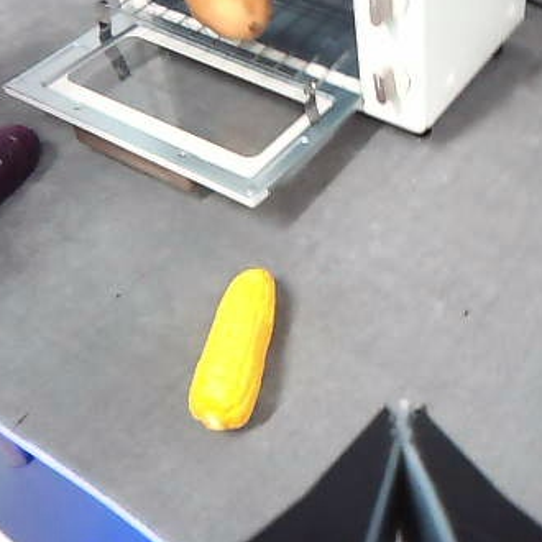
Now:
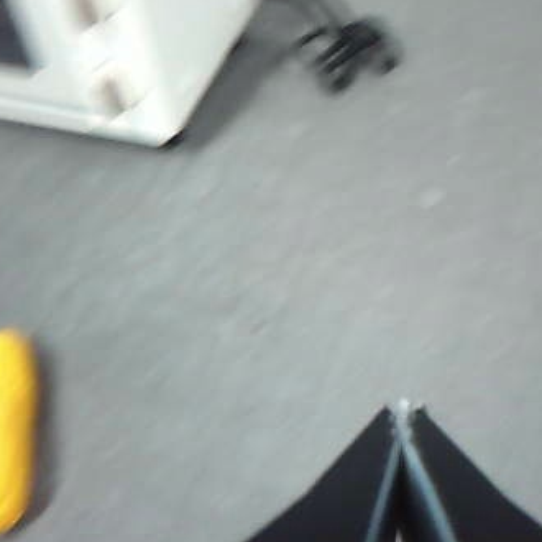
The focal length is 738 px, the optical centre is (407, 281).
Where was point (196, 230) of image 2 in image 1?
[430, 215]
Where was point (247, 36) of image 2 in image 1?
[510, 45]
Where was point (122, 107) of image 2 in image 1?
[392, 95]
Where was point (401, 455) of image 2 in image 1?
on the gripper
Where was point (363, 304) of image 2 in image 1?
out of view
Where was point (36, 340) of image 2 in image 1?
[283, 280]
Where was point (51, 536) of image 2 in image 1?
[269, 443]
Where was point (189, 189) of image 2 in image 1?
[431, 177]
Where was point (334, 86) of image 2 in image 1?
out of view
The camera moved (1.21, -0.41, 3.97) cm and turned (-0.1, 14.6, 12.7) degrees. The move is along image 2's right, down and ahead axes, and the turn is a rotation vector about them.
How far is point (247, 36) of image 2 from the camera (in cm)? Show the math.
In image 1: (510, 45)
Lens distortion: small
Without the rotation = (510, 45) rotated by (0.1, -14.6, -12.7) degrees = (267, 46)
Shift in x = 267 − 247 = 20 px
Pixels from centre = 267 − 407 = -140 px
Depth = (focal length × move right − pixels from centre × move ahead) ÷ shift = (738 × 1.21 − (-140) × 3.97) ÷ 20 = (892.98 − (-555.8)) ÷ 20 = 1448.78 ÷ 20 = 72.4 cm
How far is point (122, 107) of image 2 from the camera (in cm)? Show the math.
In image 1: (392, 95)
Lens distortion: small
Without the rotation = (392, 95) rotated by (0.1, -14.6, -12.7) degrees = (157, 115)
Shift in x = 157 − 122 = 35 px
Pixels from centre = 157 − 407 = -250 px
Depth = (focal length × move right − pixels from centre × move ahead) ÷ shift = (738 × 1.21 − (-250) × 3.97) ÷ 35 = (892.98 − (-992.5)) ÷ 35 = 1885.48 ÷ 35 = 53.9 cm
